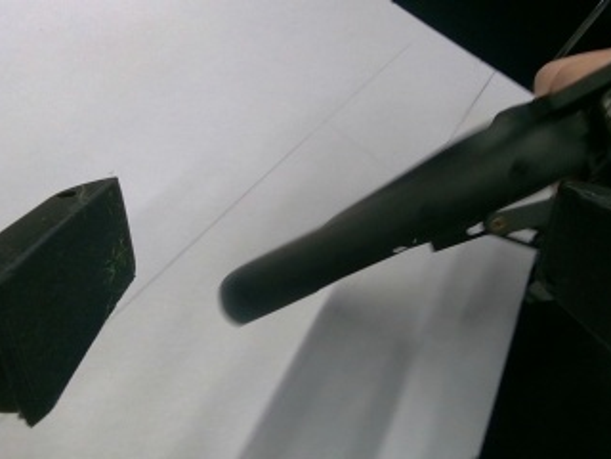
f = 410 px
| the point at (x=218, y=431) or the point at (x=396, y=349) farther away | point at (x=396, y=349) |
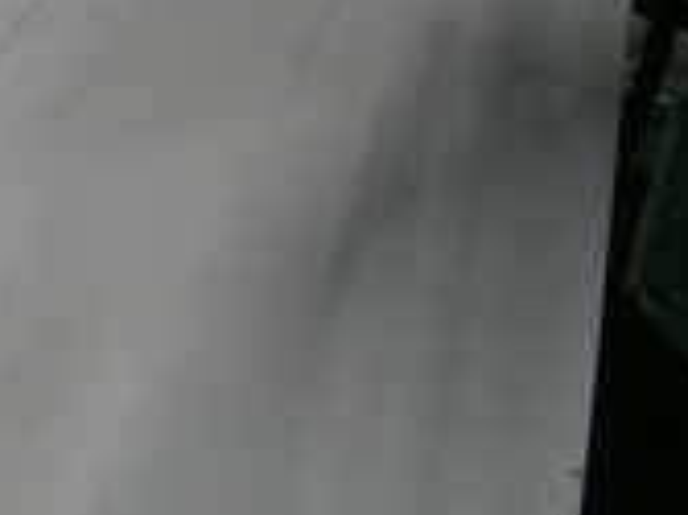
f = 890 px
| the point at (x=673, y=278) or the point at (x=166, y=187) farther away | point at (x=166, y=187) |
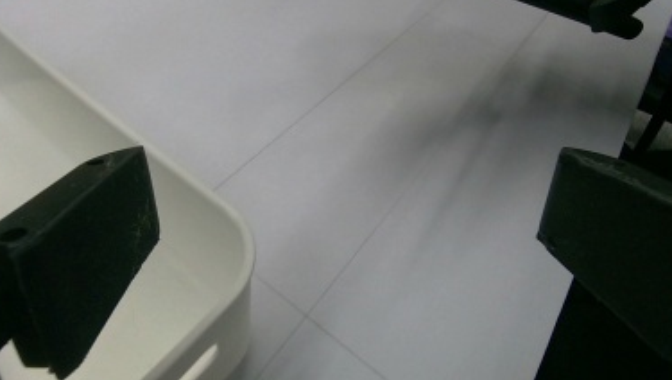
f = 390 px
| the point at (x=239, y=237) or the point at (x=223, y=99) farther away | point at (x=223, y=99) |
